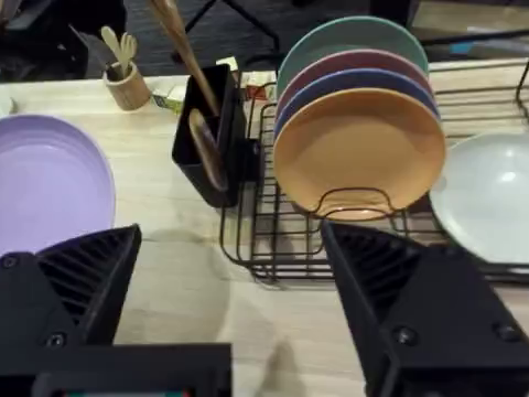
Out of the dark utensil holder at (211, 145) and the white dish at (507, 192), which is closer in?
The dark utensil holder
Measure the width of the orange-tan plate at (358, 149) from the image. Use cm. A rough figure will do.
18 cm
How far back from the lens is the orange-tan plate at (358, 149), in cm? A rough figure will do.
44 cm
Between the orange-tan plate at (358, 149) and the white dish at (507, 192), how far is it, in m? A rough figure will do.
0.18 m
